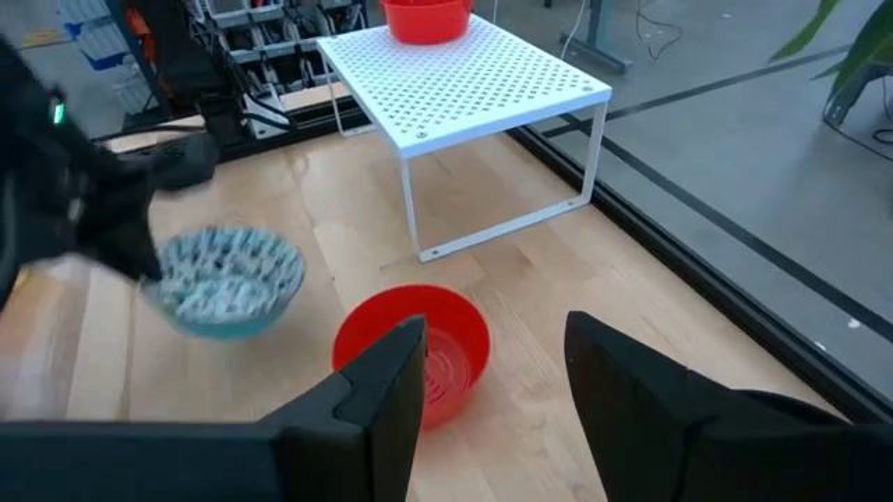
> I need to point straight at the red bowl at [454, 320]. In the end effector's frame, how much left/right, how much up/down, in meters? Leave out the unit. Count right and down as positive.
-0.007, 0.128
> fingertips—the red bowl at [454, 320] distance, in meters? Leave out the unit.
0.270
